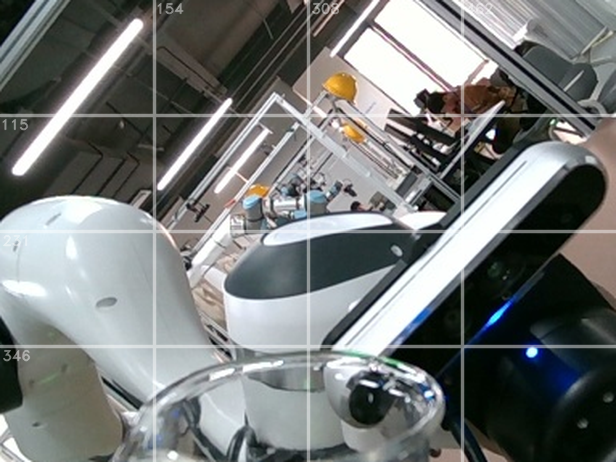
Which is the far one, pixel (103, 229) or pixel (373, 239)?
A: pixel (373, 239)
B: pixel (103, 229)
B
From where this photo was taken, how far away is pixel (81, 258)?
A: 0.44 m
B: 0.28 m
A
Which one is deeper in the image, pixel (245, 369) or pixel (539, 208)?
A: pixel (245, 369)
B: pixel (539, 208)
B
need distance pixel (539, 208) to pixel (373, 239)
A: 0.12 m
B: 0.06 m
A
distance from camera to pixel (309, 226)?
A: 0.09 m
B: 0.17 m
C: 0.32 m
C
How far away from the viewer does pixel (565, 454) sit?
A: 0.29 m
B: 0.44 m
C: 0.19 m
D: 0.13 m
C
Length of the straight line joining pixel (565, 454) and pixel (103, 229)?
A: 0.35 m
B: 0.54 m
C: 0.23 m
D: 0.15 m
A
